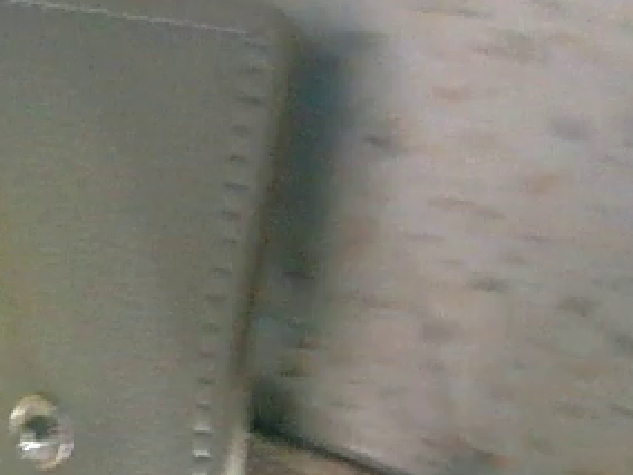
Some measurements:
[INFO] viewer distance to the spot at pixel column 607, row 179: 0.09 m
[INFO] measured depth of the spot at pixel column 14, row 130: 0.11 m
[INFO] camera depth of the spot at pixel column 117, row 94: 0.10 m
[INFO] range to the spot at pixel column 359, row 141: 0.10 m
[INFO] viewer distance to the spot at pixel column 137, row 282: 0.10 m
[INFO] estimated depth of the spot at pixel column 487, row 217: 0.09 m
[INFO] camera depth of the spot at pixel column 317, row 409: 0.11 m
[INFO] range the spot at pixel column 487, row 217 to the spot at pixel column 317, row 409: 0.03 m
